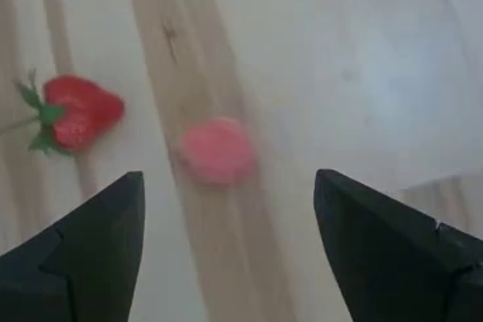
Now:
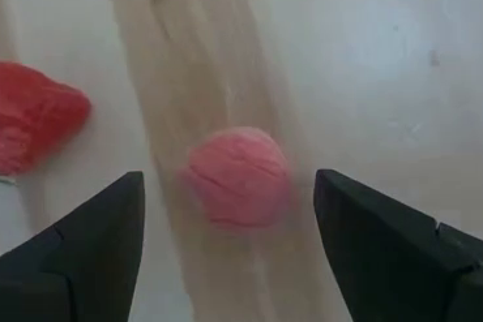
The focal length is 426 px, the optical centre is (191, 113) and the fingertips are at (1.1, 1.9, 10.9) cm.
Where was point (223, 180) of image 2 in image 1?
[209, 152]
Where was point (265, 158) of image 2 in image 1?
[236, 137]
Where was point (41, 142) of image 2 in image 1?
[93, 127]
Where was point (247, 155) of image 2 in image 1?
[225, 136]
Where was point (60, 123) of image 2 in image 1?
[106, 115]
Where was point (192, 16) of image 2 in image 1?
[191, 48]
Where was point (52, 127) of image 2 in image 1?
[101, 117]
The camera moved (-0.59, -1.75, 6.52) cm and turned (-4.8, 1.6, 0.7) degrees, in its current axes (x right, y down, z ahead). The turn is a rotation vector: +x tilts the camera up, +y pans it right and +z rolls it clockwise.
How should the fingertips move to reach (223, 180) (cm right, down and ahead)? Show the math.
Same point in image 1: (209, 152)
Lens distortion: small
With the camera's turn undone = (209, 152) rotated by (4.8, -1.6, -0.7) degrees = (197, 116)
Parallax in y = 116 − 180 = -64 px
Pixels from centre = 116 − 113 = 3 px
Depth = (focal length × move down − pixels from centre × move ahead) ÷ parallax = (426 × (-1.75) − 3 × 6.52) ÷ (-64) = (-745.5 − 19.56) ÷ (-64) = -765.06 ÷ (-64) = 12.0 cm
Right of the camera = (x − centre x) × depth ÷ focal length = (223 − 191) × 12.0 ÷ 426 = 0.9 cm
Down from the camera = (y − centre y) × depth ÷ focal length = (180 − 113) × 12.0 ÷ 426 = 1.9 cm
From the fingertips = (right, down, depth) − fingertips = (0.9, 1.9, 12.0) − (1.1, 1.9, 10.9) = (-0.2, 0.0, 1.1) cm
Would closing now pinch that exact spot? maybe
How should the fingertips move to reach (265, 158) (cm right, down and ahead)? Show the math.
Same point in image 1: (236, 137)
Lens distortion: small
With the camera's turn undone = (236, 137) rotated by (4.8, -1.6, -0.7) degrees = (224, 101)
Parallax in y = 101 − 158 = -57 px
Pixels from centre = 101 − 113 = -12 px
Depth = (focal length × move down − pixels from centre × move ahead) ÷ parallax = (426 × (-1.75) − (-12) × 6.52) ÷ (-57) = (-745.5 − (-78.24)) ÷ (-57) = -667.26 ÷ (-57) = 11.7 cm
Right of the camera = (x − centre x) × depth ÷ focal length = (265 − 191) × 11.7 ÷ 426 = 2.0 cm
Down from the camera = (y − centre y) × depth ÷ focal length = (158 − 113) × 11.7 ÷ 426 = 1.2 cm
From the fingertips = (right, down, depth) − fingertips = (2.0, 1.2, 11.7) − (1.1, 1.9, 10.9) = (0.9, -0.7, 0.8) cm
Would closing now pinch that exact spot? maybe
